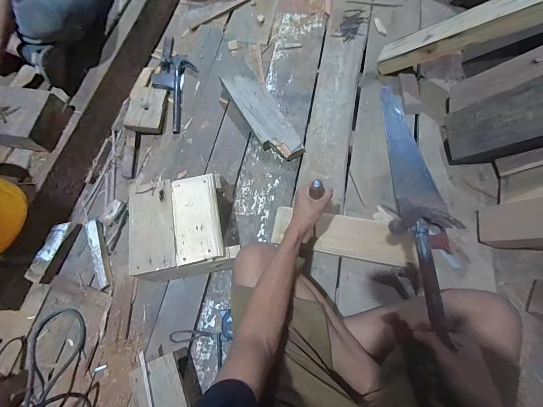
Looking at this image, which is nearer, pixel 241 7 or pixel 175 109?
pixel 175 109

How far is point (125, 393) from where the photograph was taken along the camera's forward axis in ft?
1.97

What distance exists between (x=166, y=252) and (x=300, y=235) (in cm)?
30.9

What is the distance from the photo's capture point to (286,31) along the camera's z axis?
3.258ft

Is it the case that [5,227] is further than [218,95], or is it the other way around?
[218,95]

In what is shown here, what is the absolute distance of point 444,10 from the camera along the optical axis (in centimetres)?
98.1

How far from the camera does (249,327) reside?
39.3cm

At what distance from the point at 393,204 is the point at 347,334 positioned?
0.37 m

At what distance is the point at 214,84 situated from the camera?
91.1cm

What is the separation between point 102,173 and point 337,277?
784 millimetres

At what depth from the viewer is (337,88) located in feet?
2.89

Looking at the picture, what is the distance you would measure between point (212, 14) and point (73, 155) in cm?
76.7

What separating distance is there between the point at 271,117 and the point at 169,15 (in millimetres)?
677

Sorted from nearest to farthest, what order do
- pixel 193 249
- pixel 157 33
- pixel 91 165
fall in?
pixel 193 249 < pixel 91 165 < pixel 157 33

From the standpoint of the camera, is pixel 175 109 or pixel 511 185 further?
pixel 175 109

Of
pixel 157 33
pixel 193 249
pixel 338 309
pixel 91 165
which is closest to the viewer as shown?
pixel 193 249

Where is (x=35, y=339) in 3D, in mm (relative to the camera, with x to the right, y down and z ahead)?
(-619, 356, 668)

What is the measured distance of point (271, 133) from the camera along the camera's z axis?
0.76m

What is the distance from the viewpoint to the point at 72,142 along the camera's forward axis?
75.1 cm

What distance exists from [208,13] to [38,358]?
127.4cm

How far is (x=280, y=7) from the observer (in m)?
1.04

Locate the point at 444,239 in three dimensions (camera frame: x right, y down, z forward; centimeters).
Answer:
(42.9, 8.9, 63.3)

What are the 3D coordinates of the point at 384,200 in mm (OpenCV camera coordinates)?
(319, -8, 721)
